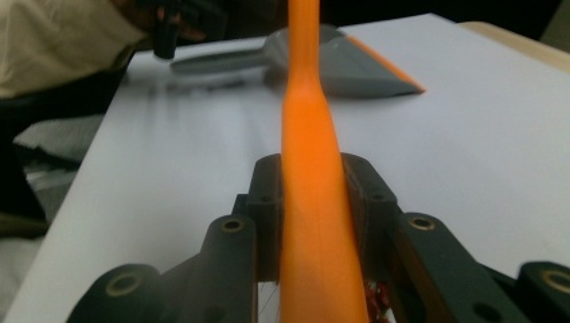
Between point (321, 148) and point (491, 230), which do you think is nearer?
point (321, 148)

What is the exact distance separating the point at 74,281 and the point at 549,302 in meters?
0.210

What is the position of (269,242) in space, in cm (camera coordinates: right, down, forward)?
(-0.4, 2.1, 7.6)

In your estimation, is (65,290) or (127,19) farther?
(127,19)

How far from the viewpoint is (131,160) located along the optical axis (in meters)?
0.250

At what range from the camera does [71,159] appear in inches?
49.73

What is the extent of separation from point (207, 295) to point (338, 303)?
0.105ft

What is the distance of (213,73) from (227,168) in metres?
0.130

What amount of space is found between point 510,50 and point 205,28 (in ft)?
1.233

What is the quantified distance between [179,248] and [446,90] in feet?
0.965

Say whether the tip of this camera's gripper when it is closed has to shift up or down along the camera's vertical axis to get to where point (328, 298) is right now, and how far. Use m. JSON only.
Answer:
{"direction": "down", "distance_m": 0.025}

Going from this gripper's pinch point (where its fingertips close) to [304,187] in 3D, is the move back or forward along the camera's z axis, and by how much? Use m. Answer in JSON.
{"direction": "back", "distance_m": 0.025}

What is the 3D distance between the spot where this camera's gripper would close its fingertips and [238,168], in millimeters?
129

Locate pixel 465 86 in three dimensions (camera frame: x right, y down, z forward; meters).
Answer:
(0.192, -0.078, 0.307)

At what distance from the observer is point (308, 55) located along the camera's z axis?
0.110m

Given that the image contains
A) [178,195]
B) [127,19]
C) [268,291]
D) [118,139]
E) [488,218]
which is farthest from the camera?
[127,19]

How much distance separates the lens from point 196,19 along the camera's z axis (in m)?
0.230

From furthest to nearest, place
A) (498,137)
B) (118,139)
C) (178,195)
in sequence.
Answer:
1. (118,139)
2. (498,137)
3. (178,195)

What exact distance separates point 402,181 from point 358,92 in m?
0.119

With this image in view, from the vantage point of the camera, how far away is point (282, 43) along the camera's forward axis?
365 millimetres

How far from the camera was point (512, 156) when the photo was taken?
0.222 meters

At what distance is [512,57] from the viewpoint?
13.91 inches

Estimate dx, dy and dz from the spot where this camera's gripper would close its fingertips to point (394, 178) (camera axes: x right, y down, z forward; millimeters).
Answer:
(72, 6, 101)

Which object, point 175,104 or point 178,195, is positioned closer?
point 178,195

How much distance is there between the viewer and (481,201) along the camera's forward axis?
0.193 m

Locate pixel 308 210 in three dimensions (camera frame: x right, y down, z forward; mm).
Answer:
(7, 14, 83)

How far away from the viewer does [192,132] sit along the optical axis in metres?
0.276
